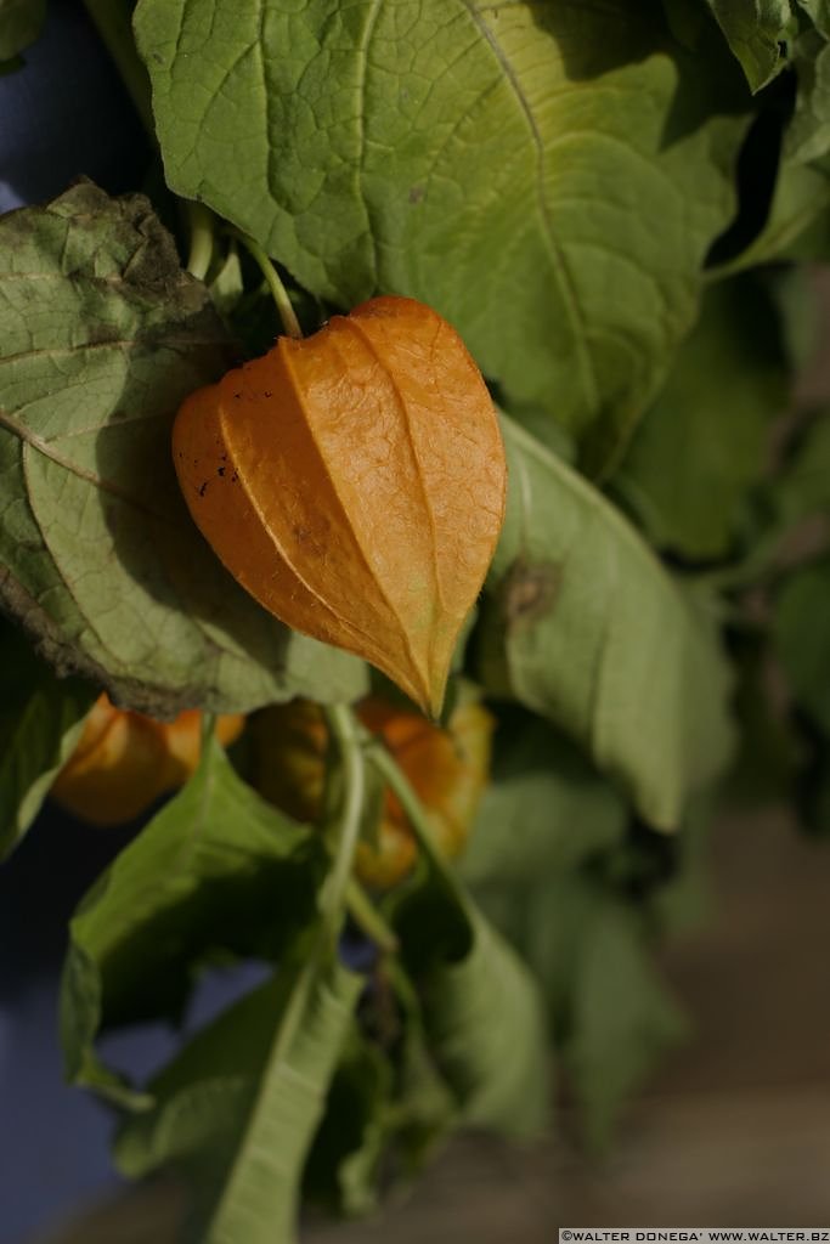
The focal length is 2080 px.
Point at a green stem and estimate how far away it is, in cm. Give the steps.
Position in the image: (348, 814)
Opposite edges: (334, 940), (350, 710)
Size in the image = √((350 − 334)² + (940 − 710)²) = 231 px
True size ≈ 3.5 cm
Depth = focal length × true size ÷ size in the image = 2080 × 3.5 ÷ 231 = 31.5 cm
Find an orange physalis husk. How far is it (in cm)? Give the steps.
Position in the image: (356, 484)
Opposite edges: (308, 339), (434, 716)
Size in the image = √((434 − 308)² + (716 − 339)²) = 397 px
True size ≈ 4.9 cm
Depth = focal length × true size ÷ size in the image = 2080 × 4.9 ÷ 397 = 25.7 cm
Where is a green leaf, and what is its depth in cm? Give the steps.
Position in the image: (602, 638)
Opposite edges: (504, 418), (687, 795)
Size in the image = √((687 − 504)² + (795 − 418)²) = 419 px
True size ≈ 6.4 cm
Depth = focal length × true size ÷ size in the image = 2080 × 6.4 ÷ 419 = 31.8 cm
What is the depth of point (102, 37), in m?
0.28
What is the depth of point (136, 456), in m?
0.27
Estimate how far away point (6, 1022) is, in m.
0.36
